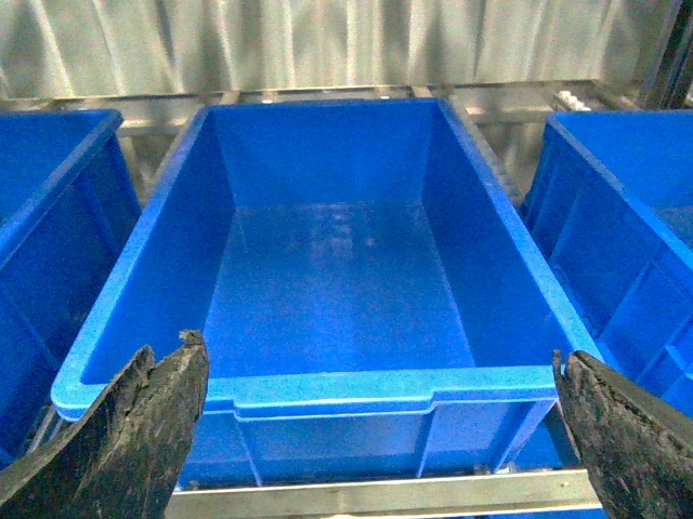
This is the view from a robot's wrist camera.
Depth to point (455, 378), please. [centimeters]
approximately 27.1 centimeters

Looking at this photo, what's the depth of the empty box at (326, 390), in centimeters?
approximately 26.2 centimeters

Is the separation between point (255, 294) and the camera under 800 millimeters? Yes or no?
yes

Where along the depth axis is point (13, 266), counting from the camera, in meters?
approximately 0.393 meters

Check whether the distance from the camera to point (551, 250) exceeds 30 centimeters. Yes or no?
yes

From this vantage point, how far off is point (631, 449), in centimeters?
approximately 7.7 centimeters

